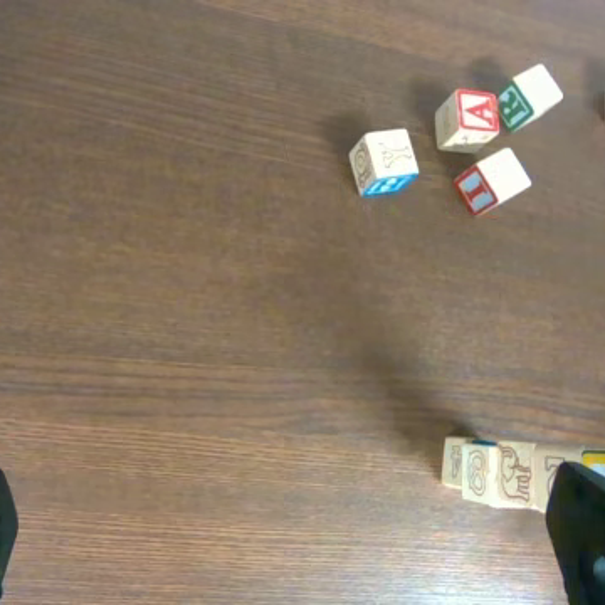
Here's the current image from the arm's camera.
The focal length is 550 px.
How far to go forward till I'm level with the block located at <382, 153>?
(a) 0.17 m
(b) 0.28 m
b
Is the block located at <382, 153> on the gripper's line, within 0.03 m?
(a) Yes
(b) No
b
